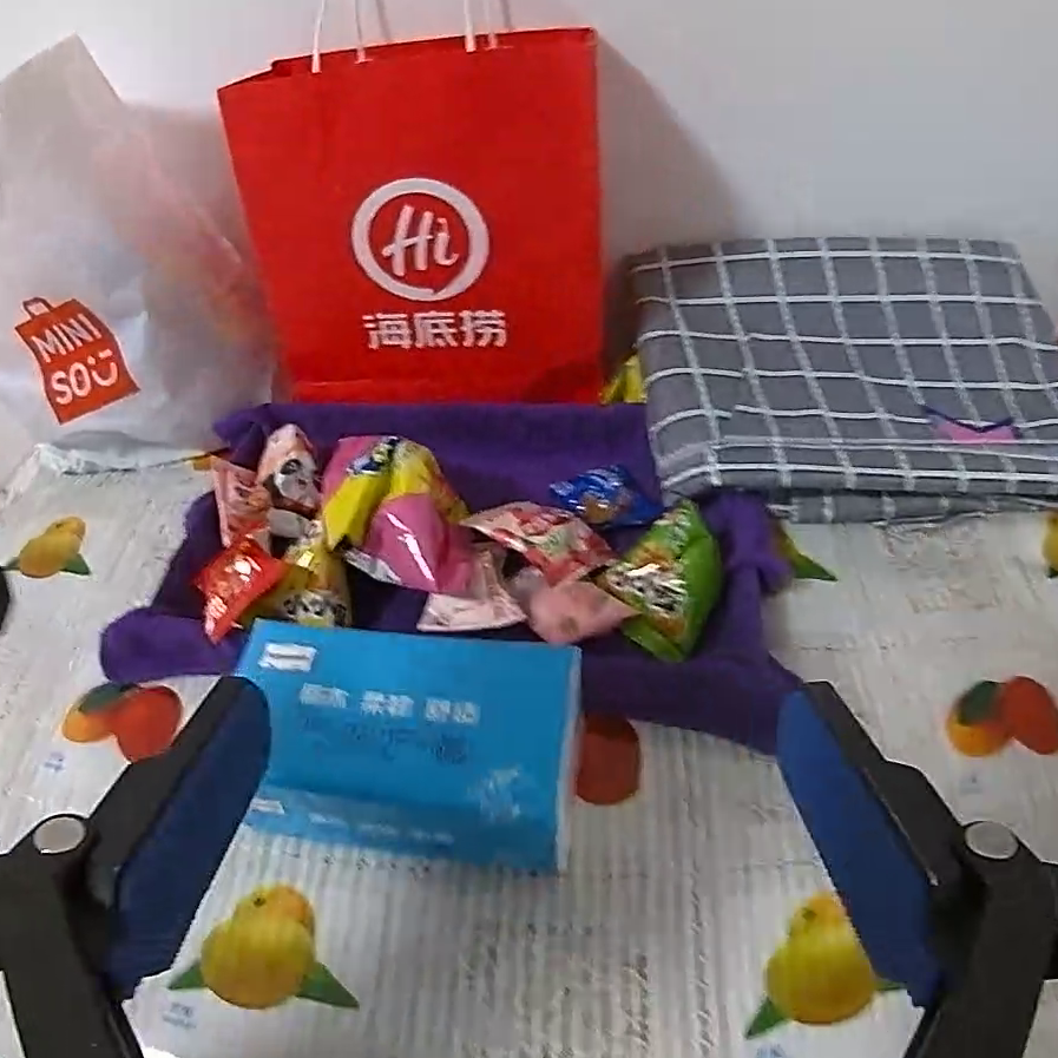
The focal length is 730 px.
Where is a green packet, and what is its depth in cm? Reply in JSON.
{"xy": [664, 575], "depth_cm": 36.8}
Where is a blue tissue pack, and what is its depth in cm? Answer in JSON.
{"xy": [408, 746], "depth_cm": 27.7}
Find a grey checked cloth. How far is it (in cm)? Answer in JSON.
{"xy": [835, 378], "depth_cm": 46.1}
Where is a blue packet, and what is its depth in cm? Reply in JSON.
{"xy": [605, 494], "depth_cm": 44.3}
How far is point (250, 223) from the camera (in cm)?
42.0
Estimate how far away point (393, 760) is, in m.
0.273
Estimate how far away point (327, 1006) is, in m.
0.239
